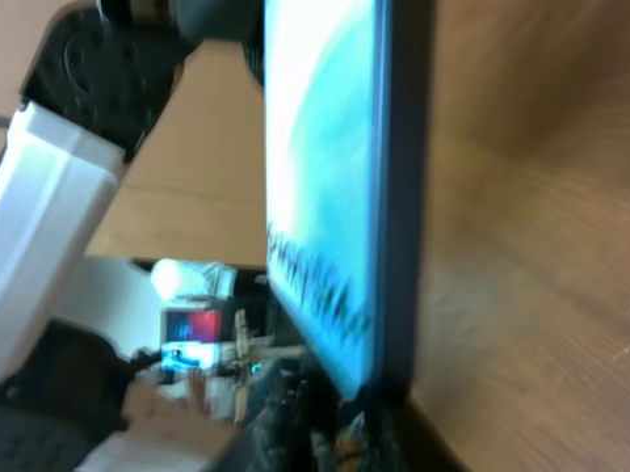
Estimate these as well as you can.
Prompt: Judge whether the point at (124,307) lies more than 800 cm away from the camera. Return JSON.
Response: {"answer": false}

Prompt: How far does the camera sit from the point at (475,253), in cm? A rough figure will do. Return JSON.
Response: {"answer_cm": 40}

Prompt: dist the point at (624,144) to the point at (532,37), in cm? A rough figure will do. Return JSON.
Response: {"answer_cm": 14}

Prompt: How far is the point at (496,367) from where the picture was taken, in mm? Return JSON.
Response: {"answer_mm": 361}

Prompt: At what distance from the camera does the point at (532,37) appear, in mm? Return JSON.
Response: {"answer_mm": 342}

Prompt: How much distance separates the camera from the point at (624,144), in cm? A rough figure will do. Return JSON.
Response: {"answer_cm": 25}

